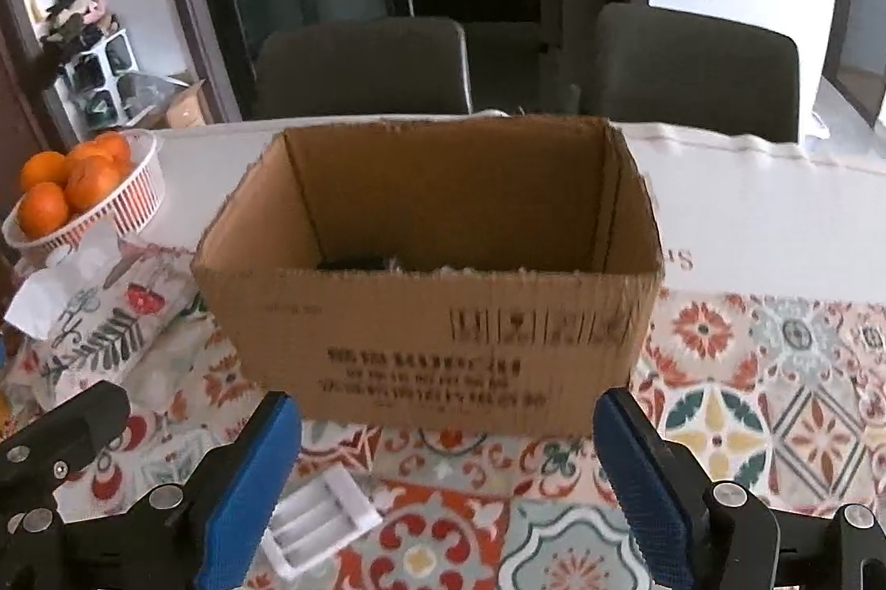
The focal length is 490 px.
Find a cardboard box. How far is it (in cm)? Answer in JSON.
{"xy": [518, 228], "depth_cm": 36.1}
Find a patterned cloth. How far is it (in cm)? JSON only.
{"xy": [801, 433], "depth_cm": 26.8}
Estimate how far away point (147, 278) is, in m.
0.38
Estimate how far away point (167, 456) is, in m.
0.31
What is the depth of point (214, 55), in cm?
158.1
